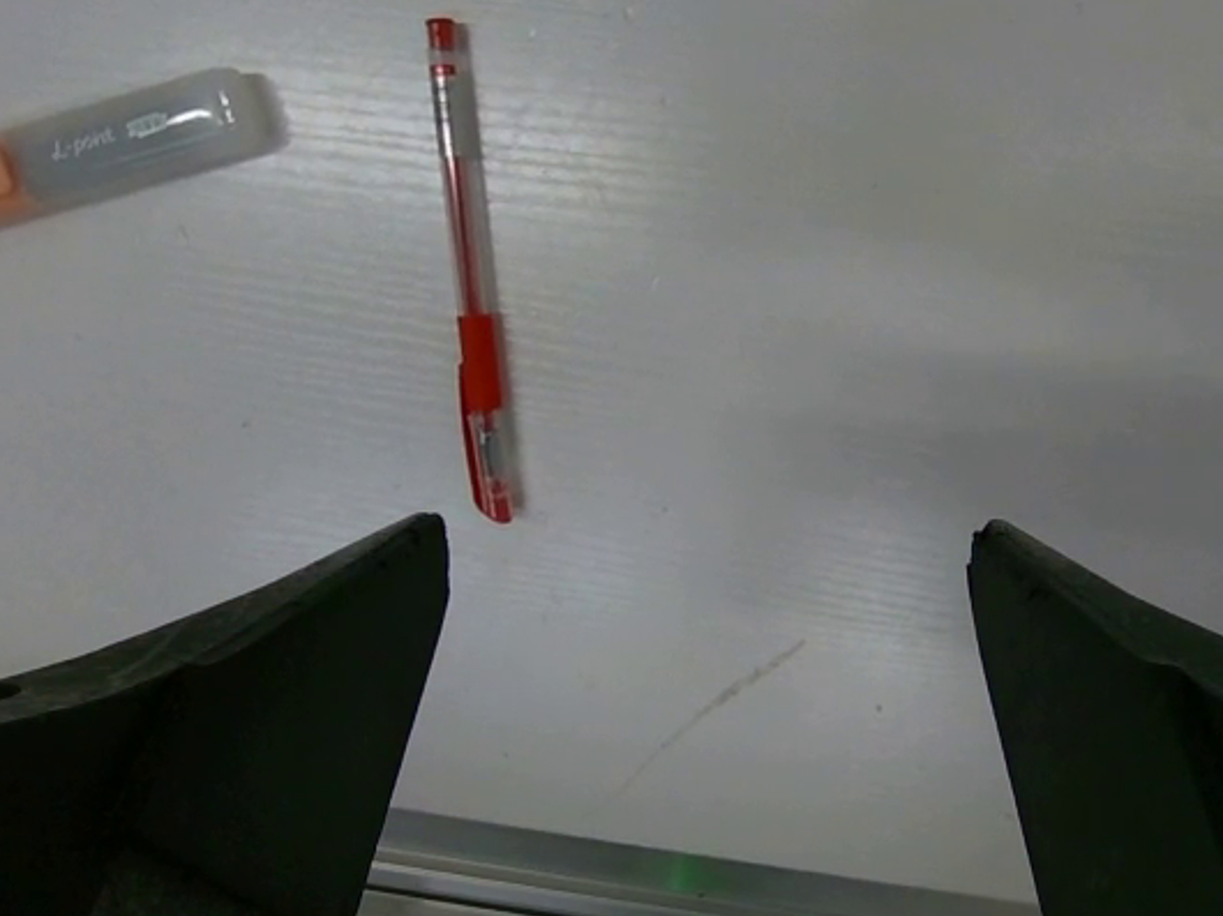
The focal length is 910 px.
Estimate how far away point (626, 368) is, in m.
0.278
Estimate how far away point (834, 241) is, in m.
0.264
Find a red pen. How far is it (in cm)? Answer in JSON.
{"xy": [481, 372], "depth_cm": 27.6}
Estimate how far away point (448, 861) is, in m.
0.332
